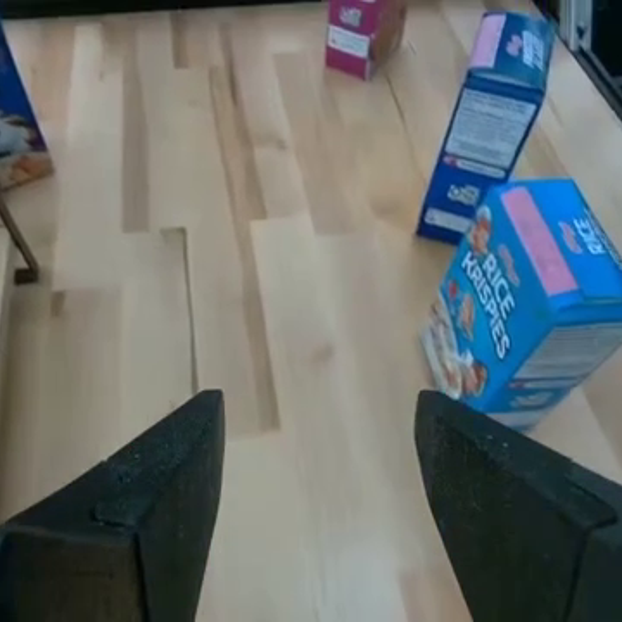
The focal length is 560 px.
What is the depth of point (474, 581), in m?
0.083
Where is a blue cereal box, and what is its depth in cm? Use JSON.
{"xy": [539, 304], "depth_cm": 21.5}
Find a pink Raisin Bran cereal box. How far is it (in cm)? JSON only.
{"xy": [367, 37], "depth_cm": 45.1}
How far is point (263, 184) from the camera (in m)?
0.411
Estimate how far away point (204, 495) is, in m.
0.086
